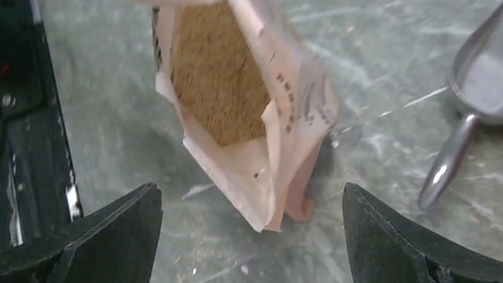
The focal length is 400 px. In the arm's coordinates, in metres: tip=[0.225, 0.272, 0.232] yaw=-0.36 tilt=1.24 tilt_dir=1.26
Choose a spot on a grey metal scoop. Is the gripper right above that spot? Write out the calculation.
Grey metal scoop: pixel (502, 76)
Going straight down, the gripper lands at: (294, 253)
Offset right in the image ≈ 0.203 m
Offset up in the image ≈ 0.160 m
Image right, in the arm's axes = (cos(yaw), sin(yaw)) = (cos(-0.36), sin(-0.36)) = (0.936, -0.352)
Image up, in the arm's axes = (-sin(yaw), cos(yaw)) = (0.352, 0.936)
Move = offset right * image right + offset up * image up = 0.203 * (0.936, -0.352) + 0.160 * (0.352, 0.936) = (0.246, 0.078) m
Goal = tip + move = (0.225, 0.272) + (0.246, 0.078) = (0.471, 0.350) m
Length of the move = sqrt(0.246^2 + 0.078^2) = 0.258 m
Lined up (within 0.02 m)? 0.258 >= 0.02, so no
